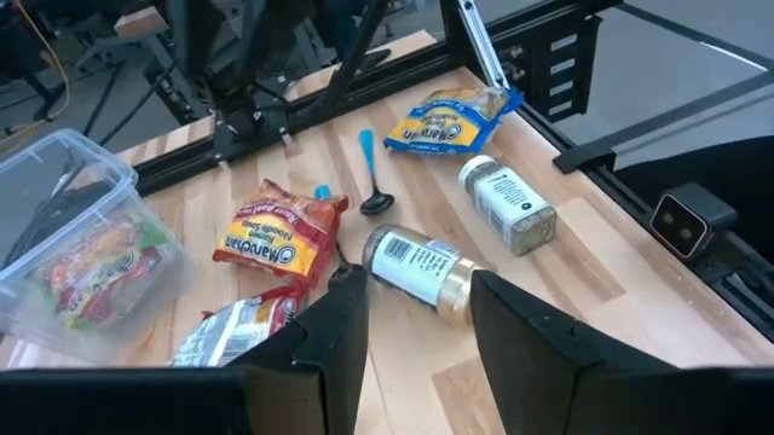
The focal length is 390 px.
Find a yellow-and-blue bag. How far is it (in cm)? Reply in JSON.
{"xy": [443, 117], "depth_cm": 47.8}
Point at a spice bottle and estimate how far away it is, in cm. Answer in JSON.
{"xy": [507, 207], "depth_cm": 36.5}
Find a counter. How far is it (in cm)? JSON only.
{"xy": [454, 354], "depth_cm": 32.8}
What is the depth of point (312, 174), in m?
0.550
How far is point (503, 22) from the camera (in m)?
0.657
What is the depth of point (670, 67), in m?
1.836
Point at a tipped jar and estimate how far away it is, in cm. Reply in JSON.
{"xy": [419, 267], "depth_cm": 32.8}
